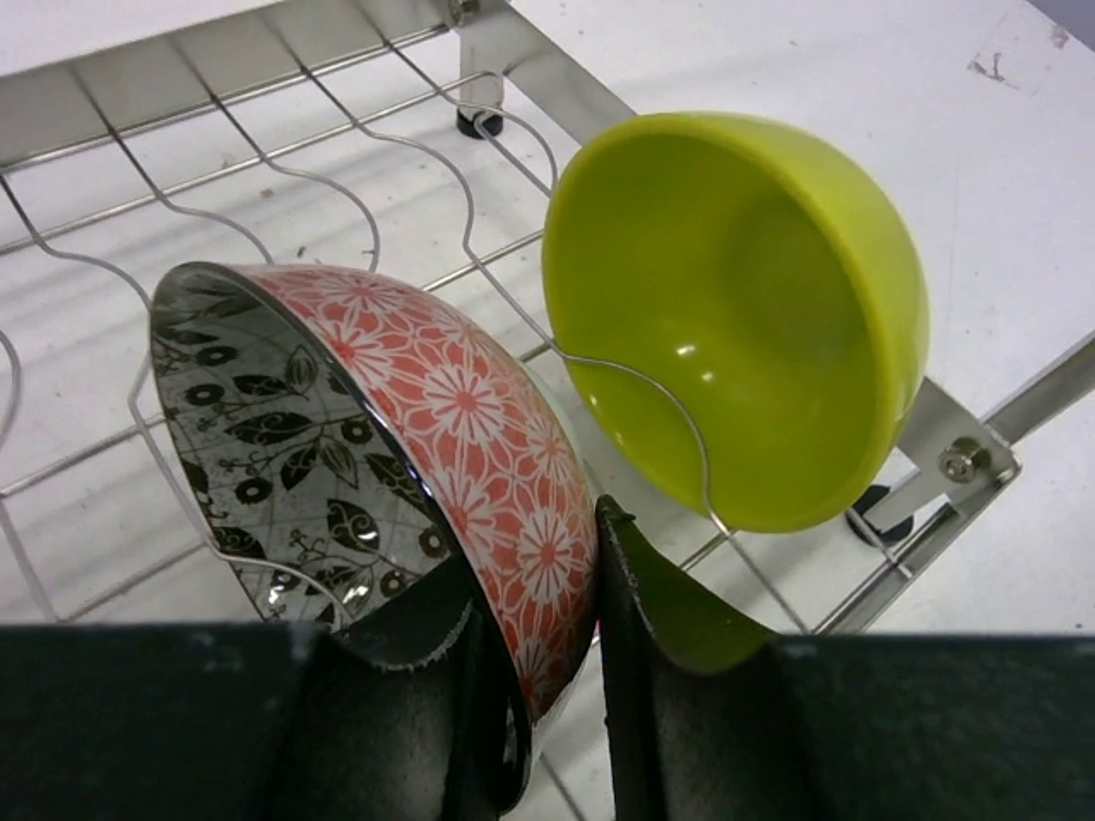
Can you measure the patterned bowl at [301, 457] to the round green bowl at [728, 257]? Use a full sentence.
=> The patterned bowl at [301, 457] and the round green bowl at [728, 257] are 0.125 metres apart.
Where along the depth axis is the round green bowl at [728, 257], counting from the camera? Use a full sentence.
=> From the viewpoint of this photo, the round green bowl at [728, 257] is 0.187 metres away.
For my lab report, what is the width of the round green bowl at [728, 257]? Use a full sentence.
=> The round green bowl at [728, 257] has a width of 0.100 metres.
